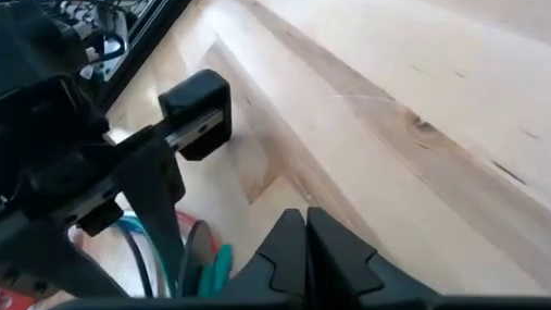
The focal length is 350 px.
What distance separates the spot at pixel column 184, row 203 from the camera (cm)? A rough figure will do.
23 cm
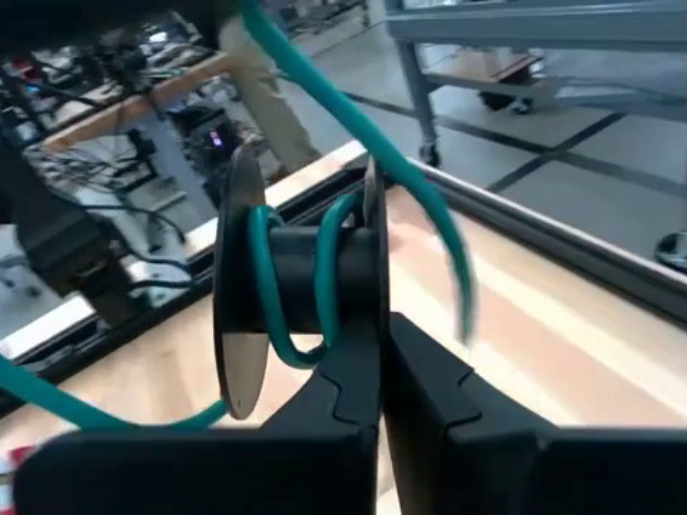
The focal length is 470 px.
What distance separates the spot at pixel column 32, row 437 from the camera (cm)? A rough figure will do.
45 cm
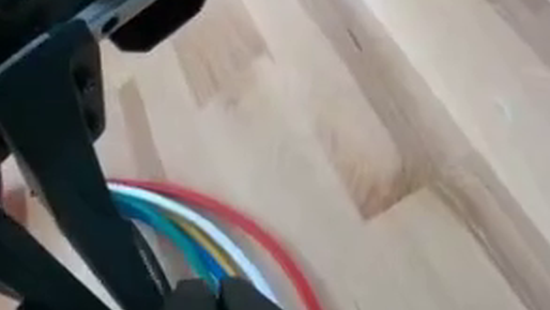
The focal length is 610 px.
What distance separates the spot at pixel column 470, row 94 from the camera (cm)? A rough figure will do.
22 cm
